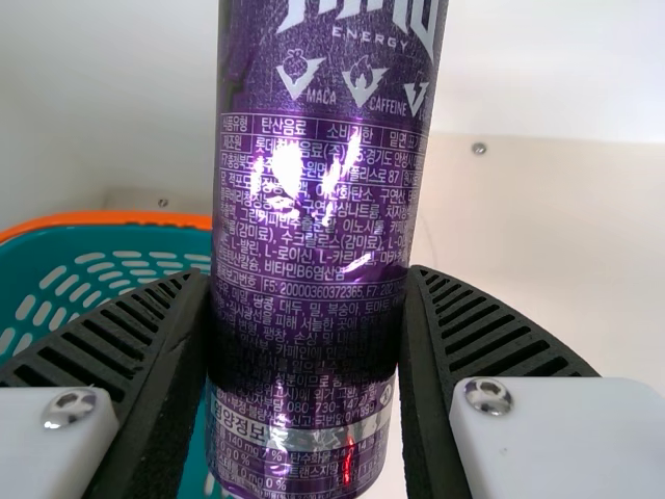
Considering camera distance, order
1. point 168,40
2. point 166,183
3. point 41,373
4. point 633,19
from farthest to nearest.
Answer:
point 166,183
point 168,40
point 633,19
point 41,373

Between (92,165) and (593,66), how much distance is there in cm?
57.6

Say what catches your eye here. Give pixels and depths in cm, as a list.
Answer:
- purple can [313,208]: 9.0 cm

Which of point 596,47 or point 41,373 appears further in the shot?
point 596,47

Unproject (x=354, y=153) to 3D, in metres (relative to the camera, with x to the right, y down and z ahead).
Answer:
(0.005, -0.020, 0.088)

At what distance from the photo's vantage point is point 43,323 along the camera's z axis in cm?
36.6

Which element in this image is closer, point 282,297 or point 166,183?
point 282,297

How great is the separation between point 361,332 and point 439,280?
0.030m

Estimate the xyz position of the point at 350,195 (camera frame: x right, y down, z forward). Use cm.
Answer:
(0.4, -1.0, 9.0)

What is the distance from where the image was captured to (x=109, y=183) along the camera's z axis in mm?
570

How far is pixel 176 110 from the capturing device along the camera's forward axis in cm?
43.5

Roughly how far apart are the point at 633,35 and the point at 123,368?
15.86 inches

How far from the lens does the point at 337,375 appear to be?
3.86 inches

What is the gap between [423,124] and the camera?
0.321 ft

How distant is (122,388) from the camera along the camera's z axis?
0.247 ft

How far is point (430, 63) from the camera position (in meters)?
0.095

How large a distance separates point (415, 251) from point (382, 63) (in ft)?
0.963

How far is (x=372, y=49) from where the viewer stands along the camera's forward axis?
0.085 m
